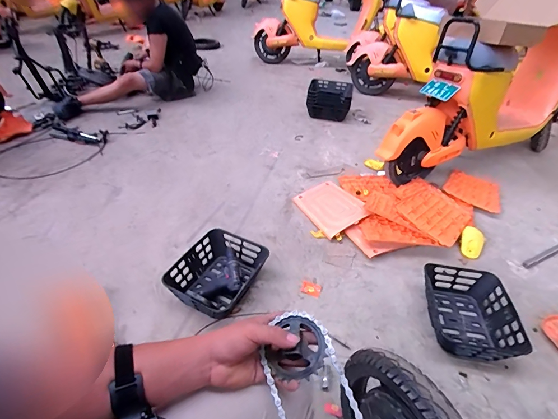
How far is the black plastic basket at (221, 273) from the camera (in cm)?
114.2
